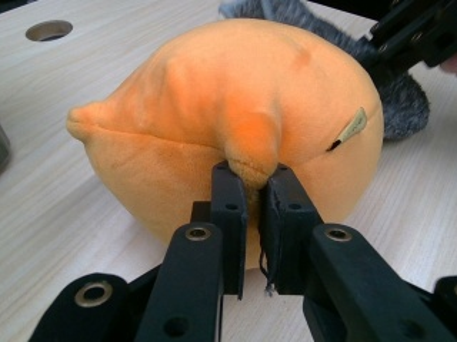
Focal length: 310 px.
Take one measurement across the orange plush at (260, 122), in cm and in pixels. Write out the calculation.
Actual size ≈ 12.2 cm
Endpoints: (85, 143), (380, 109)
Size in pixels = √((380 − 85)² + (143 − 109)²) = 297 px
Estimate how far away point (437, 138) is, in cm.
23.6
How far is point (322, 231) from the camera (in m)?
0.073
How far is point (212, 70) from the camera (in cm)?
10.2
